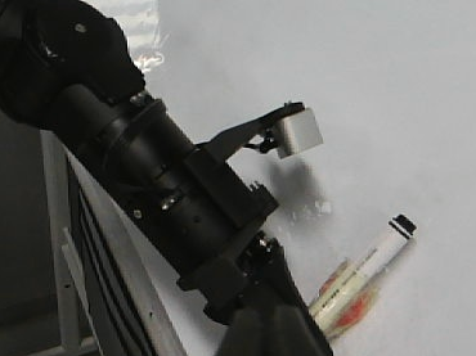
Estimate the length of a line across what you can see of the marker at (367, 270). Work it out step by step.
Actual size ≈ 8.3 cm
Edge pixels: (320, 328), (409, 220)
Apparent size = sqrt((409 - 320)^2 + (328 - 220)^2) = 140 px
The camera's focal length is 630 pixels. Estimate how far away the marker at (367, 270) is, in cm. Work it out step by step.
Depth = focal length * actual size / apparent size = 630 * 8.3 / 140 = 37.4 cm
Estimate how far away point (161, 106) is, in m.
0.35
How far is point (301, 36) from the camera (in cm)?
48.3
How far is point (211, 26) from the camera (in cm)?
54.7
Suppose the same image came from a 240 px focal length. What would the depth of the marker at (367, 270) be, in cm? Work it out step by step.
Depth = focal length * actual size / apparent size = 240 * 8.3 / 140 = 14.2 cm
